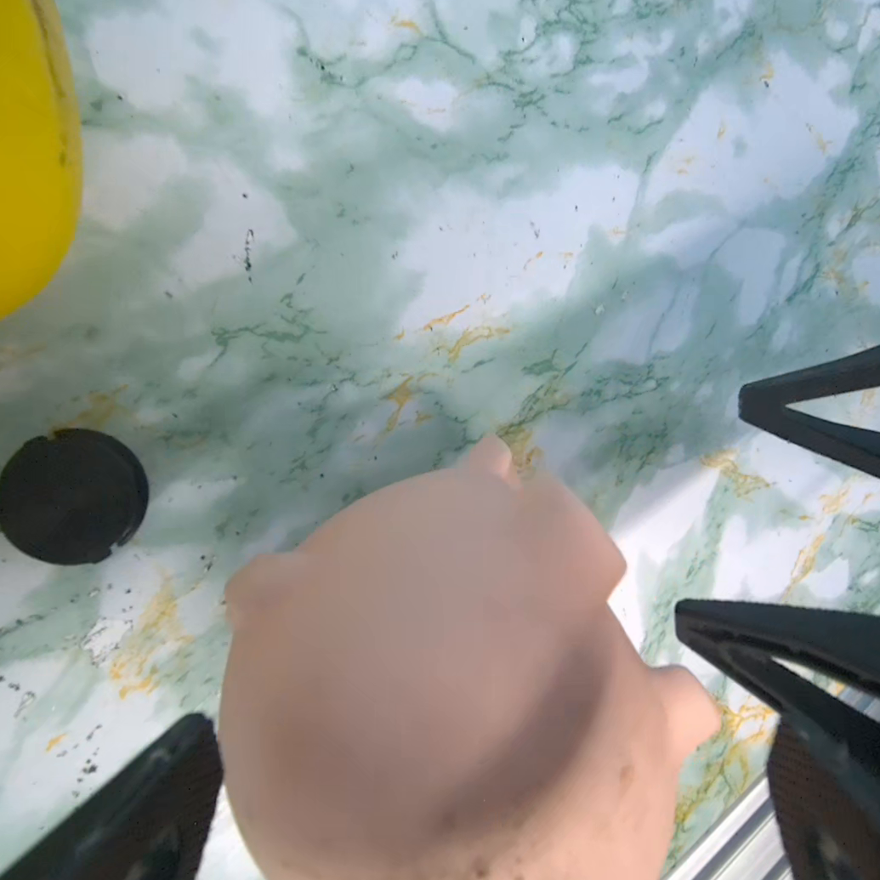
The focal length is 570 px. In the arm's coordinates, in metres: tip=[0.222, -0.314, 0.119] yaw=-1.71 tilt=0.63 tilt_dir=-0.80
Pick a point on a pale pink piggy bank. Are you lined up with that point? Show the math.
Pale pink piggy bank: at (379, 627)
Spot straight below the gripper: (465, 724)
Offset right in the image ~ -0.012 m
Offset up in the image ~ 0.013 m
Image right, in the arm's axes = (cos(yaw), sin(yaw)) = (cos(-1.71), sin(-1.71)) = (-0.139, -0.990)
Image up, in the arm's axes = (-sin(yaw), cos(yaw)) = (0.990, -0.139)
Move = offset right * image right + offset up * image up = -0.012 * (-0.139, -0.990) + 0.013 * (0.990, -0.139) = (0.015, 0.010) m
Goal = tip + move = (0.222, -0.314) + (0.015, 0.010) = (0.237, -0.304) m
Distance to move = sqrt(0.015**2 + 0.010**2) = 0.018 m
Lined up (within 0.02 m)? 0.018 < 0.02, so yes
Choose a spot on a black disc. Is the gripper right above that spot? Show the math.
Black disc: at (73, 488)
Spot straight below the gripper: (465, 724)
Offset right in the image ~ -0.079 m
Offset up in the image ~ 0.034 m
Image right, in the arm's axes = (cos(yaw), sin(yaw)) = (cos(-1.71), sin(-1.71)) = (-0.139, -0.990)
Image up, in the arm's axes = (-sin(yaw), cos(yaw)) = (0.990, -0.139)
Move = offset right * image right + offset up * image up = -0.079 * (-0.139, -0.990) + 0.034 * (0.990, -0.139) = (0.045, 0.073) m
Goal = tip + move = (0.222, -0.314) + (0.045, 0.073) = (0.267, -0.241) m
Distance to move = sqrt(0.045**2 + 0.073**2) = 0.086 m
Lined up (within 0.02 m)? 0.086 >= 0.02, so no
